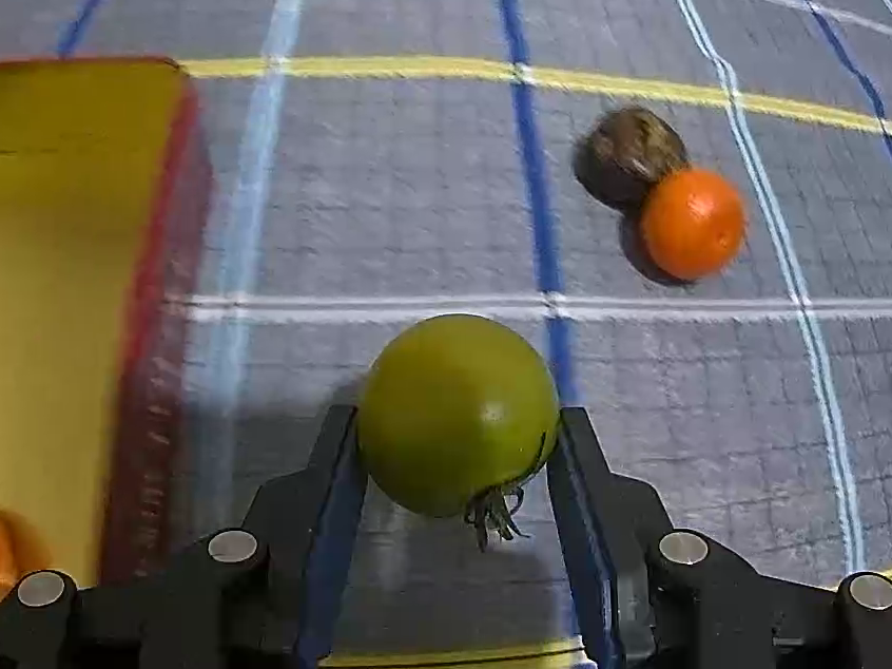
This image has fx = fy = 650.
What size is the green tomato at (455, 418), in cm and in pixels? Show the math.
True span ≈ 3.5 cm
Edge pixels: (415, 511), (498, 323)
Apparent span = √((498 − 415)² + (511 − 323)²) = 206 px
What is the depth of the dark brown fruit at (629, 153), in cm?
24.4
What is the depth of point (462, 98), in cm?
25.6
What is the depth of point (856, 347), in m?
0.216
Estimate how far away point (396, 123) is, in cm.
24.4
